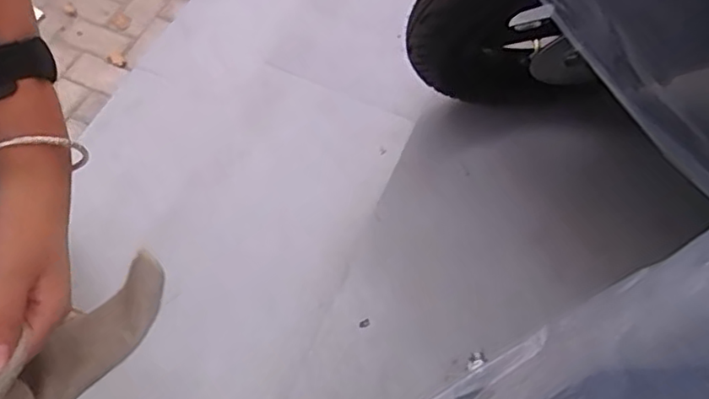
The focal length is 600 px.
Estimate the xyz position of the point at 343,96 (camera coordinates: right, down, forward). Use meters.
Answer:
(-0.025, -0.184, 1.092)

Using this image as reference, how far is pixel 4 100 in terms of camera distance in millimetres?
317

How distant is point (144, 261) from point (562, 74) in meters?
0.59

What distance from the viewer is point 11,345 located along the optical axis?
0.29 meters

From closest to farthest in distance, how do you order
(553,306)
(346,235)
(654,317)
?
1. (654,317)
2. (553,306)
3. (346,235)

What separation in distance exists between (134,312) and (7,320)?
117mm

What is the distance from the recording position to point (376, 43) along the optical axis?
1.14m

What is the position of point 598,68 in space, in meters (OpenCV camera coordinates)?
(0.204, -0.112, 0.563)

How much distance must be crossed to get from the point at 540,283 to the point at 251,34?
0.80 metres

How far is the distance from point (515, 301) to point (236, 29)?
33.63 inches

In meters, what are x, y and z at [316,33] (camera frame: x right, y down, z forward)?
(-0.080, -0.325, 1.190)

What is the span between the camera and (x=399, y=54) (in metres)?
1.13

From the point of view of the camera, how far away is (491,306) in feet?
2.56

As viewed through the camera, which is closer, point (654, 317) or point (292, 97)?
point (654, 317)

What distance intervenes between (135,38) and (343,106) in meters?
0.80

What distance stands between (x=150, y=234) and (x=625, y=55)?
749mm

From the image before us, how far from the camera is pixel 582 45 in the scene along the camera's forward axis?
1.832ft

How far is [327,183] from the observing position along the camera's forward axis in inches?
39.41

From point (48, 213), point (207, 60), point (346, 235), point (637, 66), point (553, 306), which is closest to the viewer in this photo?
point (48, 213)

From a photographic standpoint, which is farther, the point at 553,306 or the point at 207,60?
the point at 207,60

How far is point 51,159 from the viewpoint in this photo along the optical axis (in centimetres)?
32.9

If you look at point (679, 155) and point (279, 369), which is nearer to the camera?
point (679, 155)

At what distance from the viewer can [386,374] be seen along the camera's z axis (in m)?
0.69
